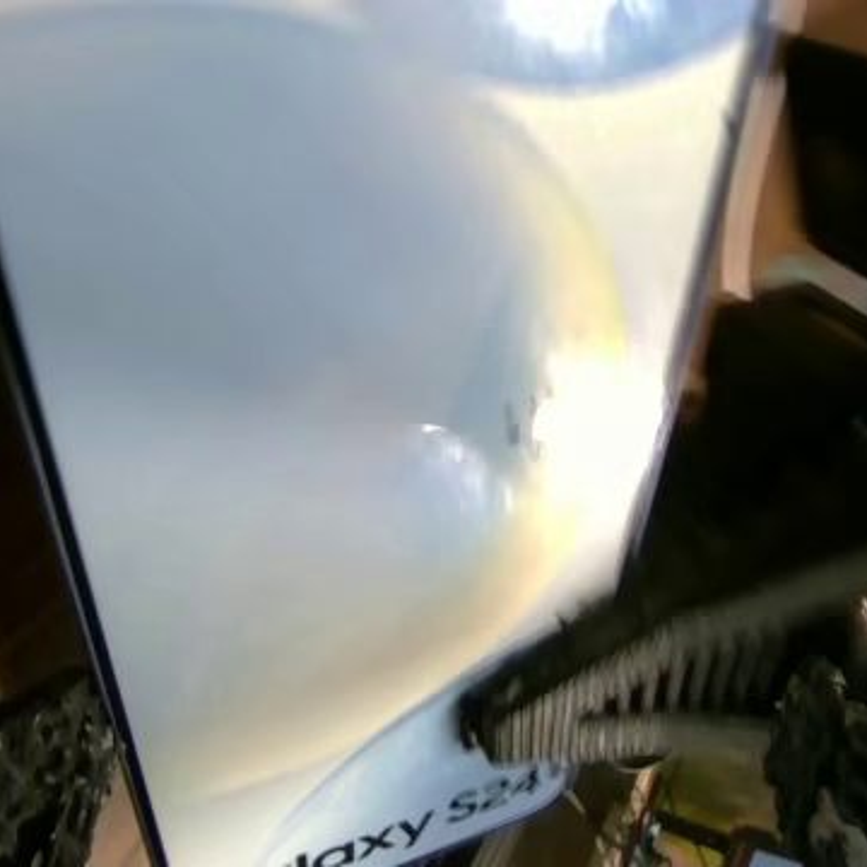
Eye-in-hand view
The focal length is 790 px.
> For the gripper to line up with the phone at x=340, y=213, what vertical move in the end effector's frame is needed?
Up: 5.7 cm
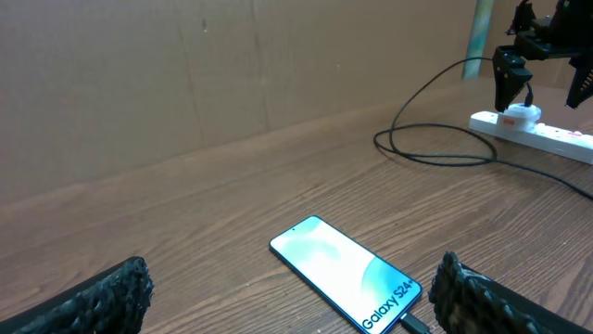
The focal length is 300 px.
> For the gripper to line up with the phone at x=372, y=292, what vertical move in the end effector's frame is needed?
Down: 15.5 cm
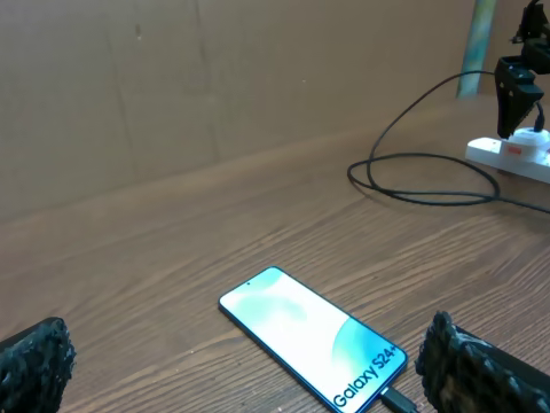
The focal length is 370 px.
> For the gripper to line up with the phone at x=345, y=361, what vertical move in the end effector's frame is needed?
Down: 15.5 cm
